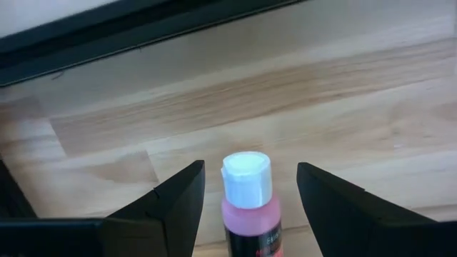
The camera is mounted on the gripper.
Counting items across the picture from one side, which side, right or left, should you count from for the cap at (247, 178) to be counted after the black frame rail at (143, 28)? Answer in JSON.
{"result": "left"}

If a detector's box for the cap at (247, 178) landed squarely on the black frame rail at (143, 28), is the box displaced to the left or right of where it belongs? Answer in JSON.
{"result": "left"}

